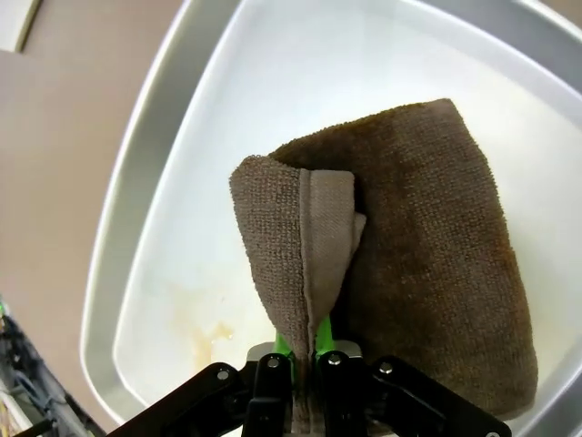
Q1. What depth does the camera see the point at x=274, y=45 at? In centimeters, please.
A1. 16.0 cm

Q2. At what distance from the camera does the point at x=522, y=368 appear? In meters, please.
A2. 0.099 m

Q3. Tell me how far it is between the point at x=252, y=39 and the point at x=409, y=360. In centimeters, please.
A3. 17.7 cm

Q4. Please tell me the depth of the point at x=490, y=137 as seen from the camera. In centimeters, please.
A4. 11.6 cm

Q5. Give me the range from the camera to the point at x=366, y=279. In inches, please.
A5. 4.5 in

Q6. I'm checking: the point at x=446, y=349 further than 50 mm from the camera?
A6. yes

